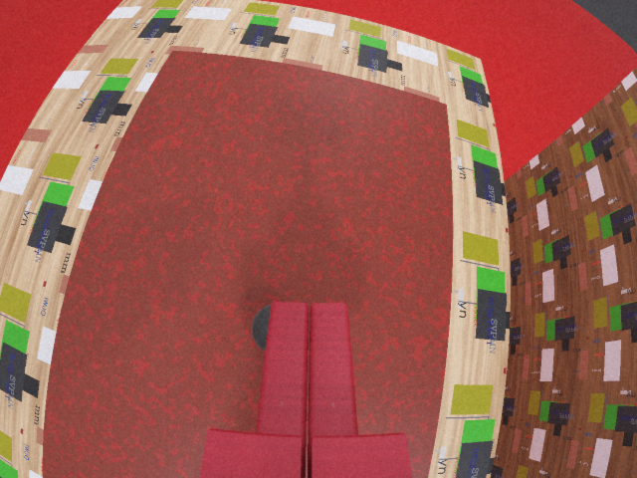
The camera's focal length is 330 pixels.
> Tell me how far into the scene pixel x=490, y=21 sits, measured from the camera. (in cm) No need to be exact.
About 178 cm.
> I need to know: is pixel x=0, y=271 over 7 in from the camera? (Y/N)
Y
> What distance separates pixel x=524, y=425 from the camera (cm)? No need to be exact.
Close to 49 cm.
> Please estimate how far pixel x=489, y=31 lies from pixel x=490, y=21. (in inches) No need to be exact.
approx 7 in
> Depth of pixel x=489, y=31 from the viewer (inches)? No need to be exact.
Maybe 68 in.
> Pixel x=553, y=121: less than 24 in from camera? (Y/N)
N
